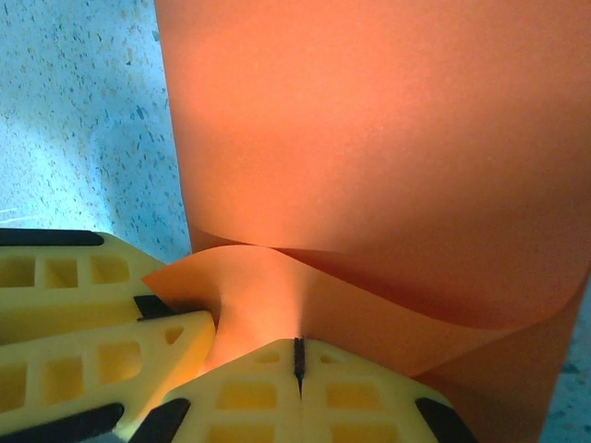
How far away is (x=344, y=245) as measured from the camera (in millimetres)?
77

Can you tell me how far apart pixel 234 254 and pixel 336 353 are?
3.8 cm

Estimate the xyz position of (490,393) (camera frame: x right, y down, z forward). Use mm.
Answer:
(35, 30, 64)

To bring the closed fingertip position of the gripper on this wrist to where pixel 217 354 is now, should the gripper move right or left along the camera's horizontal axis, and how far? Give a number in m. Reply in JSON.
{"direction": "left", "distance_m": 0.028}

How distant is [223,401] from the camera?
0.217 feet

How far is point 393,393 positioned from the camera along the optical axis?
0.064 meters

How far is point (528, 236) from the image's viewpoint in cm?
5.4

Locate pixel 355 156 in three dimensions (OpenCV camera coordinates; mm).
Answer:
(11, -13, 70)

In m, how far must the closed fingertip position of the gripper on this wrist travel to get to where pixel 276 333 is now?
0.010

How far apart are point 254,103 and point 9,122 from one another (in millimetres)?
238

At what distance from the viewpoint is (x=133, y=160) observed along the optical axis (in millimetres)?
132

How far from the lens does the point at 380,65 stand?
62 millimetres

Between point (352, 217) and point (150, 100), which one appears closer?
point (352, 217)

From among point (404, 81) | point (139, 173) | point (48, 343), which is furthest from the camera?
point (139, 173)

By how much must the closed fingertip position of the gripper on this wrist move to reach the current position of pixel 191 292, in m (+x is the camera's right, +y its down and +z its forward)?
(-0.033, -0.014, 0.017)

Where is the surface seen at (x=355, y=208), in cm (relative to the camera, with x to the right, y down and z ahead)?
(1.2, -0.3, 7.3)

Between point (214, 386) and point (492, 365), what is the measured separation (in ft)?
0.165

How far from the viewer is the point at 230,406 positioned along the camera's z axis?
0.069 meters

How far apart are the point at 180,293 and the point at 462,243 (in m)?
0.081

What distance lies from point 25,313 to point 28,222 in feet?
0.754

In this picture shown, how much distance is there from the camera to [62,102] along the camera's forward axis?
165mm

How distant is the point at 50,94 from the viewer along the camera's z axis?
0.173 metres

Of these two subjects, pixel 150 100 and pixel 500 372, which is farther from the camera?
pixel 150 100

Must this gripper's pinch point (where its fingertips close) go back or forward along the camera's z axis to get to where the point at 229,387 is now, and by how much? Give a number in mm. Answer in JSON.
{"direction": "back", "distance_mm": 23}

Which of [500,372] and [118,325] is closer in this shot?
[500,372]

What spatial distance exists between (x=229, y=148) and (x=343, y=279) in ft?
0.144

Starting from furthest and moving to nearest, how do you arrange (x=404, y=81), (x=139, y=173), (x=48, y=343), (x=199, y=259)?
(x=139, y=173) → (x=199, y=259) → (x=48, y=343) → (x=404, y=81)
